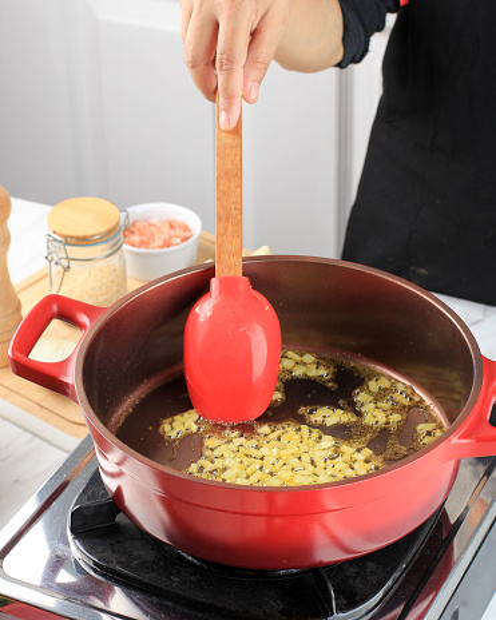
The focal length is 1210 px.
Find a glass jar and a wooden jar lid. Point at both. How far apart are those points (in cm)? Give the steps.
Glass jar: at (86, 251), depth: about 110.1 cm
Wooden jar lid: at (83, 218), depth: about 110.2 cm
Offset across the image: about 3.0 cm
Depth offset = 110.2 - 110.1 = 0.1 cm
Total distance = sqrt(offset across the image^2 + depth offset^2) = sqrt(3.0^2 + 0.1^2) = 3.0 cm
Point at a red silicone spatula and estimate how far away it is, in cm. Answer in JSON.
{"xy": [230, 314], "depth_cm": 89.0}
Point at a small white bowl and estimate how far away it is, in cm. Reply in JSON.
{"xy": [163, 255], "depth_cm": 119.6}
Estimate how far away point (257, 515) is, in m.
0.750
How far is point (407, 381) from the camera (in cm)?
95.4
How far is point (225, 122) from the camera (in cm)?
86.2
